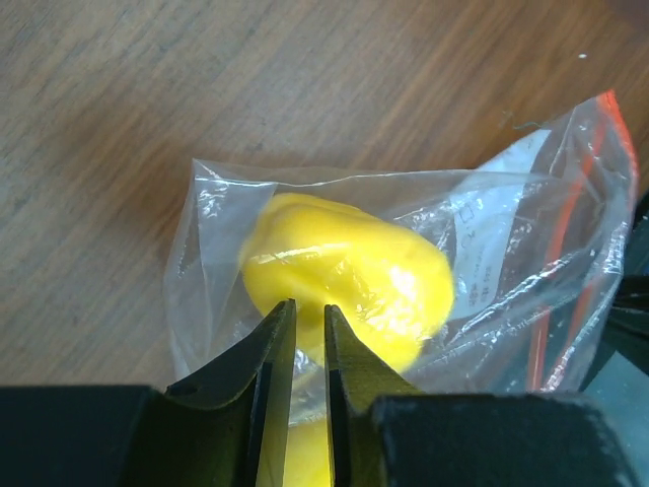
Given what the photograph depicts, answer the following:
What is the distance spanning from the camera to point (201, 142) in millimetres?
172

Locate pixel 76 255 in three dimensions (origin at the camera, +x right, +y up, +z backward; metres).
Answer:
(-0.107, -0.004, -0.165)

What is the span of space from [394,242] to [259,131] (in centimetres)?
8.0

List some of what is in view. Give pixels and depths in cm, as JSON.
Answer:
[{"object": "yellow pepper", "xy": [350, 279], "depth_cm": 16.0}]

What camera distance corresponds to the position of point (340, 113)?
0.195 m

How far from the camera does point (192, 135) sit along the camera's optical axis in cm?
16.9

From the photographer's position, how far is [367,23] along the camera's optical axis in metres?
0.186

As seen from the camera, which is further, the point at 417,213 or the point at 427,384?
the point at 427,384

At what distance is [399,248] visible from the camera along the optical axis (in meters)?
0.169

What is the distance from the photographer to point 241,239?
191 millimetres

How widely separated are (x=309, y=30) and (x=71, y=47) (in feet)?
0.310

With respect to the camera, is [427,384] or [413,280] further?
[427,384]

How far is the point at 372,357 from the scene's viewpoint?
9.4 centimetres

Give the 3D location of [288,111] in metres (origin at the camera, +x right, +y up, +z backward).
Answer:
(-0.020, 0.063, -0.184)

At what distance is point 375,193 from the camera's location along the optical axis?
0.713 feet

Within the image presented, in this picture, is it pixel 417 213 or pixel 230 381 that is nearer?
pixel 230 381

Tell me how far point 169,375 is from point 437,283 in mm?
142

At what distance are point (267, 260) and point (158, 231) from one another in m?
0.057
